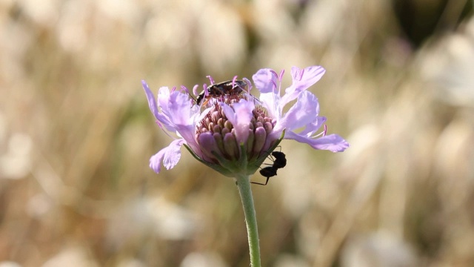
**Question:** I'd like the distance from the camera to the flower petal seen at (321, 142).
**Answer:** ~15.6 centimetres

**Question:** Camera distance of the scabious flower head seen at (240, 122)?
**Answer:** ~15.7 centimetres

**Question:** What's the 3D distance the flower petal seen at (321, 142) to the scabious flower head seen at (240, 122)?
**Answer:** ~1.3 centimetres

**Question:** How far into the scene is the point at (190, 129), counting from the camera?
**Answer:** ~16.1 centimetres

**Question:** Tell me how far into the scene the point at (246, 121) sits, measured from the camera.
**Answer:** ~15.7 centimetres

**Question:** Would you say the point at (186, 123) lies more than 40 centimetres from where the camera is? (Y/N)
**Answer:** N

